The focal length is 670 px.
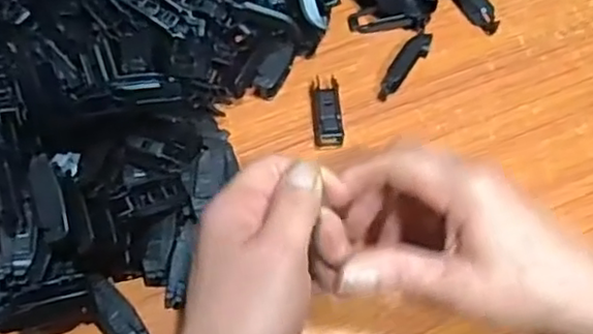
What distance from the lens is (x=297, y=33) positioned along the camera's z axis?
0.435 meters

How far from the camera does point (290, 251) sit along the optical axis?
292 mm

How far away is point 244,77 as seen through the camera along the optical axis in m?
0.428

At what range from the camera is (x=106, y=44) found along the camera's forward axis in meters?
0.395

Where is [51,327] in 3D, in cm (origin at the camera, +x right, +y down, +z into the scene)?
(-13.8, 9.0, 37.4)

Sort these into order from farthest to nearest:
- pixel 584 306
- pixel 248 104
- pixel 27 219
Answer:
pixel 248 104, pixel 27 219, pixel 584 306

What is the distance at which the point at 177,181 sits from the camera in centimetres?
38.4

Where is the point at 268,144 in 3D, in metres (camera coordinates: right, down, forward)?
(-0.018, -0.014, 0.424)

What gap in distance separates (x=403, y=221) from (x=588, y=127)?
0.153m

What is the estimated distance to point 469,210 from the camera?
0.307 meters

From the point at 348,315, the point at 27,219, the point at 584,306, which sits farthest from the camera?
the point at 348,315

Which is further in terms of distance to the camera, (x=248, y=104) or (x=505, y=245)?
(x=248, y=104)

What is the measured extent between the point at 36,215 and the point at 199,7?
16.8 centimetres

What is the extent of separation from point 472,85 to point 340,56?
9.1 cm

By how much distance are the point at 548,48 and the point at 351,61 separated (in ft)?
0.449

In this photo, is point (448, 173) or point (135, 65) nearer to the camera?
point (448, 173)

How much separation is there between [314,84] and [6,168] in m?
0.196

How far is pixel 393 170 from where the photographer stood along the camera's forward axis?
336mm

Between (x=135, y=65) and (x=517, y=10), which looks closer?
(x=135, y=65)

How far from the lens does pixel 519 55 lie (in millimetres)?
458

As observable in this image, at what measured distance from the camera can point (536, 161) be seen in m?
0.420

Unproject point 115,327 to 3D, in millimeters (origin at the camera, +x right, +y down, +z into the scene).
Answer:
(-97, 86, 357)

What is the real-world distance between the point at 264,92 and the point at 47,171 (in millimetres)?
146
